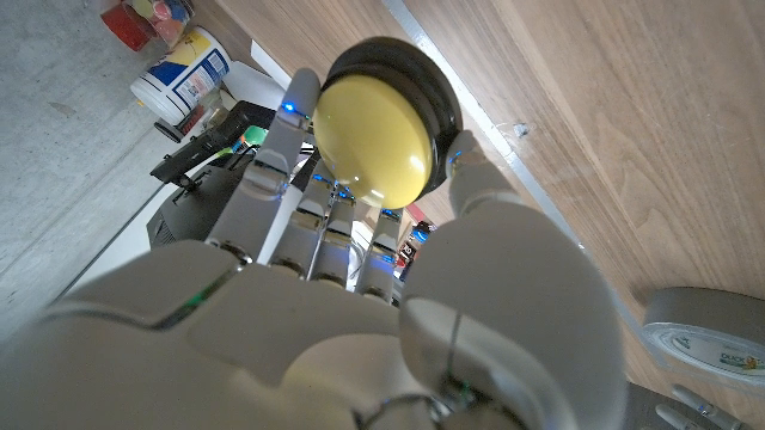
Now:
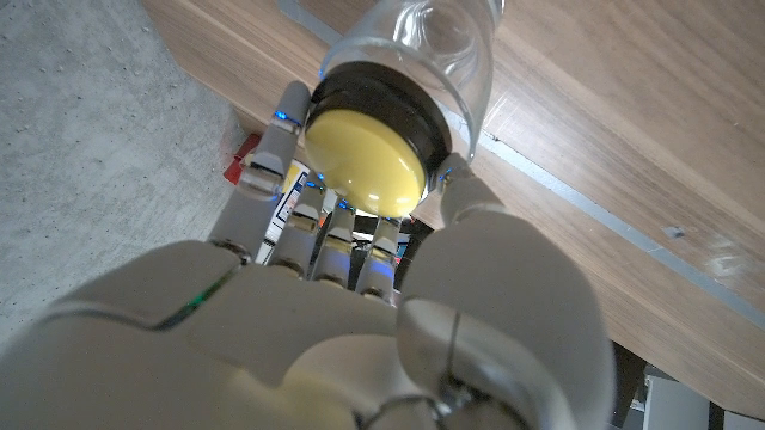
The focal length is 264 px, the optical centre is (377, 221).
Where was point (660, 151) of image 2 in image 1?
[516, 19]
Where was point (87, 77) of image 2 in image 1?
out of view
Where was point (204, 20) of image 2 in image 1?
out of view
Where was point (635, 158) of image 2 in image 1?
[499, 28]
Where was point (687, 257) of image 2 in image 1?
[529, 162]
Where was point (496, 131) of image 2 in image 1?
out of view
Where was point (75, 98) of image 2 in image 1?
out of view
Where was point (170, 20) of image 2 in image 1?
out of view
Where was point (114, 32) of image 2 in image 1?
out of view
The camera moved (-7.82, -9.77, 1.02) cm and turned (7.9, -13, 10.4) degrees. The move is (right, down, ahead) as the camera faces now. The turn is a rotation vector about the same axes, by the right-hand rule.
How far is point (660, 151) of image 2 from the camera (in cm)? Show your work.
In image 1: (516, 19)
Lens distortion: small, but non-square pixels can throw off triangulation
Estimated depth ≈ 20.0 cm
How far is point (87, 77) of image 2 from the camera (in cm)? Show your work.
In image 1: out of view, so can't triangulate
Estimated depth ≈ 34.1 cm
